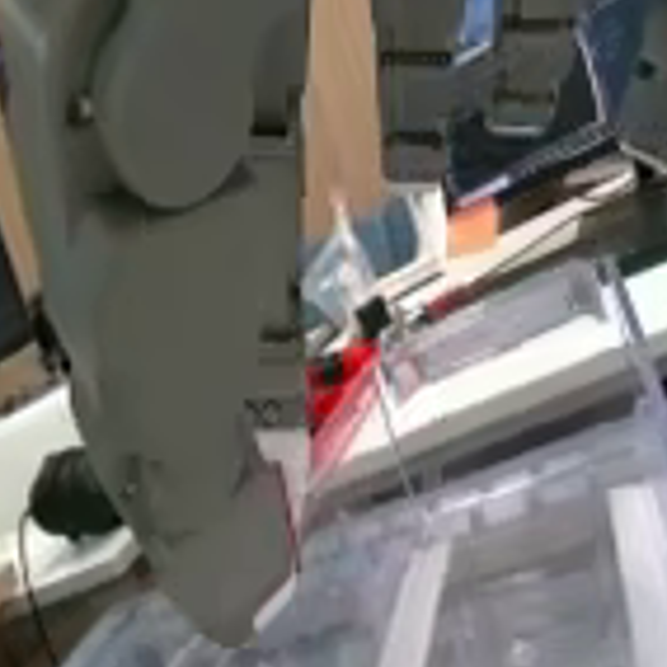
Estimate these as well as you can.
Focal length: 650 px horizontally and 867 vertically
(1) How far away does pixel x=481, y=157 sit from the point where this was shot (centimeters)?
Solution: 92.8 centimeters.
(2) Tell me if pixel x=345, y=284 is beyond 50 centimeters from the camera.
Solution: Yes.
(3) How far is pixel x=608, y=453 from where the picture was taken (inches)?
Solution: 9.6 inches.
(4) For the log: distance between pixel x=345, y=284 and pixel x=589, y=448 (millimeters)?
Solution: 832 millimeters.
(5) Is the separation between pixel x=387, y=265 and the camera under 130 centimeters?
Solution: No.
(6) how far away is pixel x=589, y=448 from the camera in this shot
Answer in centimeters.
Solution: 25.0 centimeters.
